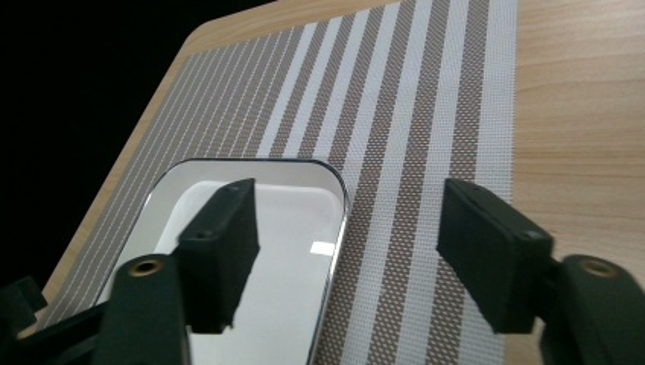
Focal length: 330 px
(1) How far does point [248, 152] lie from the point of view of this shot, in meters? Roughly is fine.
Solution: 0.23 m.
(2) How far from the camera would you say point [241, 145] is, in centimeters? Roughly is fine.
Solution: 24 cm.
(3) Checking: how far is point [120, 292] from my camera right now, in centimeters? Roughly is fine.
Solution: 6 cm.
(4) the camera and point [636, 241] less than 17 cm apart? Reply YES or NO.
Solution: YES.
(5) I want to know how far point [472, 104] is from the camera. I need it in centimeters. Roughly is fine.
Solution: 17 cm.
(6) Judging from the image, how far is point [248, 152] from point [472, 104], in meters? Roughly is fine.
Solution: 0.14 m.
